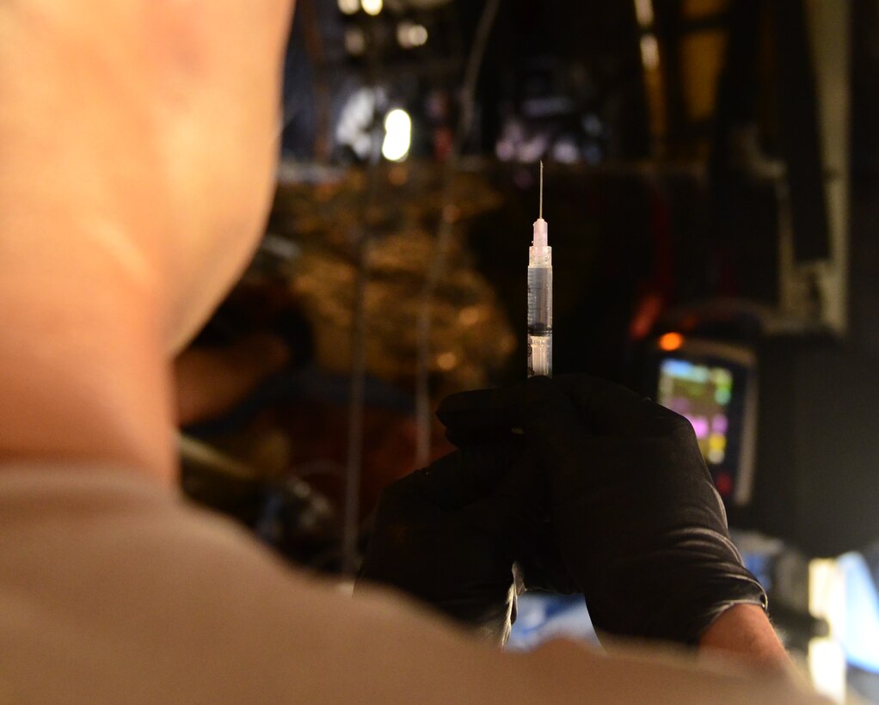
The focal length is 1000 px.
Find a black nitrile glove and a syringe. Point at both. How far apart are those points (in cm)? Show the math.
Black nitrile glove: at (623, 502), depth ~ 40.2 cm
Syringe: at (541, 297), depth ~ 44.3 cm
Difference in the image plane ~ 9.0 cm
Depth difference = 44.3 - 40.2 = 4.1 cm
Total distance = sqrt(difference in the image plane**2 + depth difference**2) = sqrt(9.0**2 + 4.1**2) = 9.9 cm
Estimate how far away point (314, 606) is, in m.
0.310
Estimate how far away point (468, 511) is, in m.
0.410
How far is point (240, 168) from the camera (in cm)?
62.0
